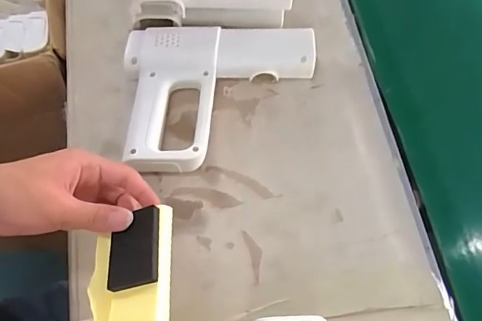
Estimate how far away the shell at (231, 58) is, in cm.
46.9
